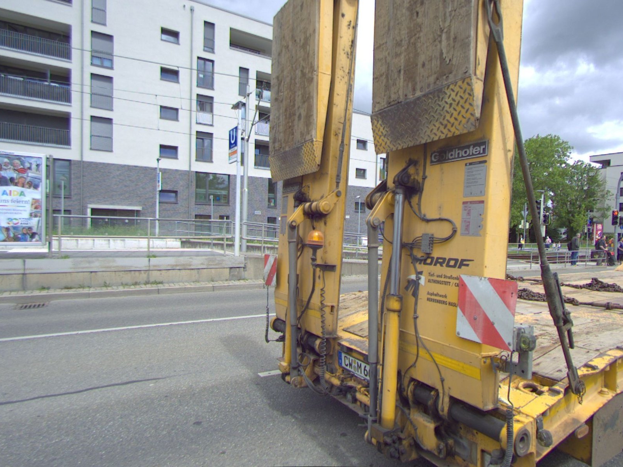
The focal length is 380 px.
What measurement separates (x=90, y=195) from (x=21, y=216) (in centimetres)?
2196

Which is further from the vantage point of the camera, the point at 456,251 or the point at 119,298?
the point at 119,298

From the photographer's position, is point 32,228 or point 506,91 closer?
point 506,91

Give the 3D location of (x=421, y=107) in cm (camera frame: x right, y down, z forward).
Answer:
(52, -57, 182)

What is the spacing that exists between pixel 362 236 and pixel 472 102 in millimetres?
852

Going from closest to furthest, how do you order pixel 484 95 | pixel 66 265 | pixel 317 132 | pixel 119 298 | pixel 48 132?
pixel 484 95, pixel 317 132, pixel 119 298, pixel 66 265, pixel 48 132

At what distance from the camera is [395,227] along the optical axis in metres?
2.16

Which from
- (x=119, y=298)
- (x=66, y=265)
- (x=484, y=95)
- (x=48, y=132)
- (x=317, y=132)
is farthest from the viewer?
(x=48, y=132)

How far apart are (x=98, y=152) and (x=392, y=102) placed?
101ft

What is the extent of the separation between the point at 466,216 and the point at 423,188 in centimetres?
36

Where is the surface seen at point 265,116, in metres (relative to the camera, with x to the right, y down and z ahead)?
(-0.40, -0.99, 3.39)

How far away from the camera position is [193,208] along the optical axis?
103 ft

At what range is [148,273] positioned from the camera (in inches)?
365

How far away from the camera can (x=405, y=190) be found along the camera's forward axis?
212 cm

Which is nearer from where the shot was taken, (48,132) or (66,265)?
(66,265)

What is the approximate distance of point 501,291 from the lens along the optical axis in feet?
12.4

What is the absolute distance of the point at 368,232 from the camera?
2.19 m

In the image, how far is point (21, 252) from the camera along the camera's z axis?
8.16 metres

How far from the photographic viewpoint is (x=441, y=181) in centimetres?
189

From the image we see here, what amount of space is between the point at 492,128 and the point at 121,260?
8.95 m

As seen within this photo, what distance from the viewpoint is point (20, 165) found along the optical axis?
315 inches

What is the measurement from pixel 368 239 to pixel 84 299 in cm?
719

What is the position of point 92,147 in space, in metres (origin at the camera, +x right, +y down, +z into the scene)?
(-15.62, -5.88, 27.62)
